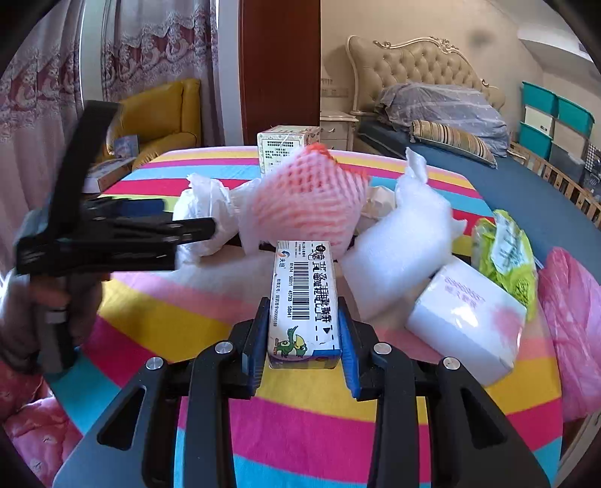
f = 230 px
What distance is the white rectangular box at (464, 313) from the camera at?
12.3 centimeters.
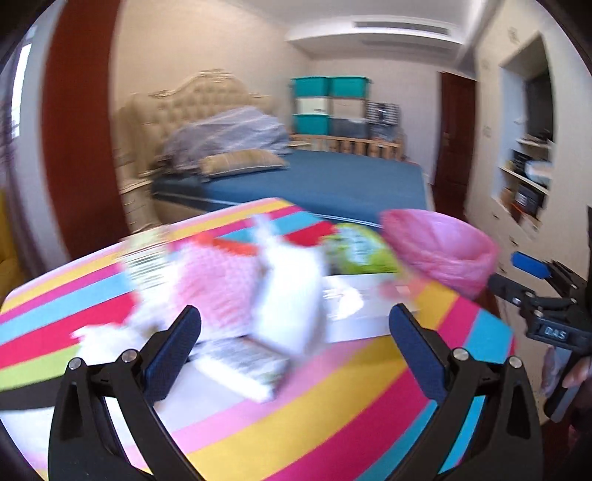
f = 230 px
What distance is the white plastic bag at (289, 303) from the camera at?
19.4 centimeters.
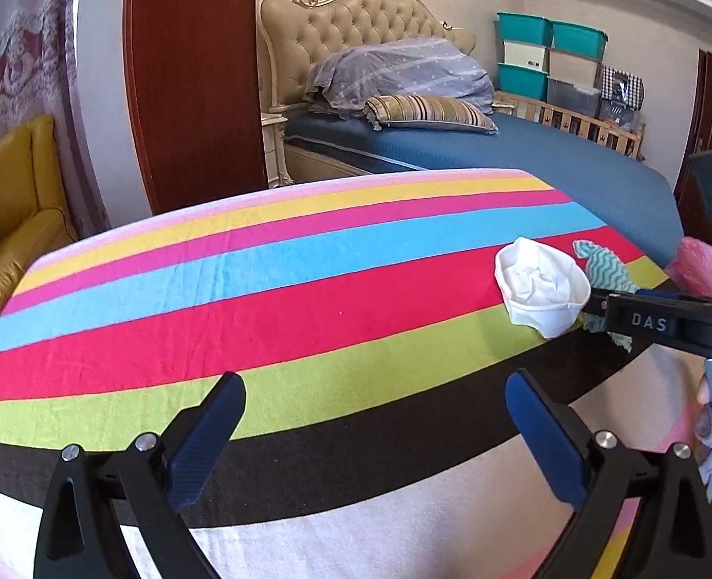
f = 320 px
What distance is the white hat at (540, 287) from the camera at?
18.1 centimeters.
